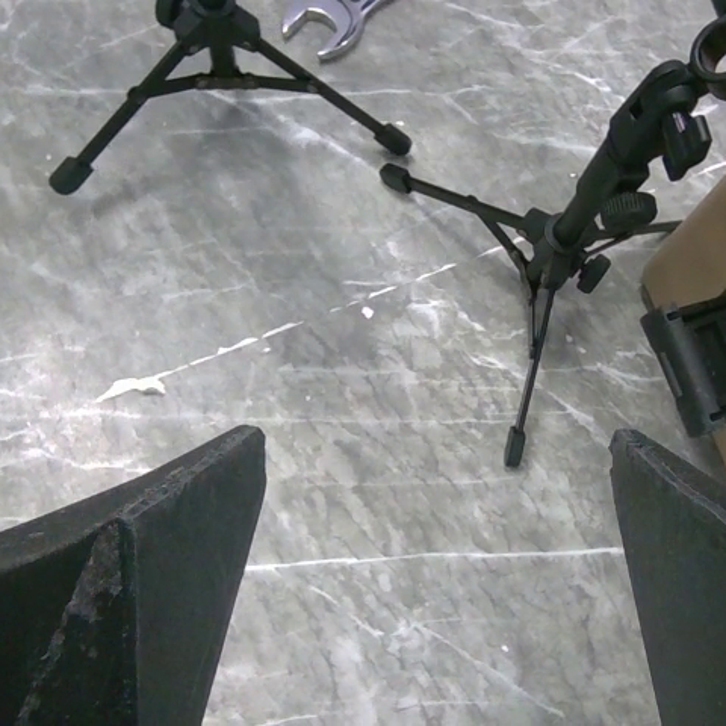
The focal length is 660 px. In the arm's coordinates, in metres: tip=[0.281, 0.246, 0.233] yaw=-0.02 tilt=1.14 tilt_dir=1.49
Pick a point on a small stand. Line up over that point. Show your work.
Small stand: pixel (654, 127)
Going straight down, the gripper lands at: (398, 497)
Gap right in the image ≈ 0.079 m
Gap up in the image ≈ 0.116 m
Image right, in the arm's axes = (cos(yaw), sin(yaw)) = (cos(-0.02), sin(-0.02)) = (1.000, -0.020)
Image up, in the arm's axes = (-sin(yaw), cos(yaw)) = (0.020, 1.000)
Move = gap right × image right + gap up × image up = 0.079 × (1.000, -0.020) + 0.116 × (0.020, 1.000) = (0.081, 0.114) m
Goal = tip + move = (0.281, 0.246) + (0.081, 0.114) = (0.362, 0.360) m
Length of the move = √(0.081² + 0.114²) = 0.140 m
Already lined up (within 0.02 m)? 0.140 ≥ 0.02, so no
